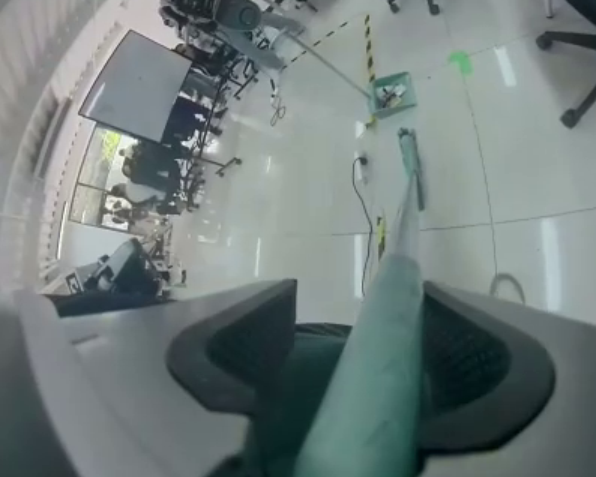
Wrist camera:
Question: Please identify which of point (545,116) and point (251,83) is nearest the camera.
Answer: Point (545,116).

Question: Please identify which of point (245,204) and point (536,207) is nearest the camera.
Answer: Point (536,207).

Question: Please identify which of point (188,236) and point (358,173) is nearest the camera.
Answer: Point (358,173).

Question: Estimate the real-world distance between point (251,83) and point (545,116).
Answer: About 335 cm.

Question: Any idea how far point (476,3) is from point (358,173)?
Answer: About 119 cm.

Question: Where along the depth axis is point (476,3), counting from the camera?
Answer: About 51 cm.

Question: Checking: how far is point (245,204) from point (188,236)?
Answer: About 229 cm.

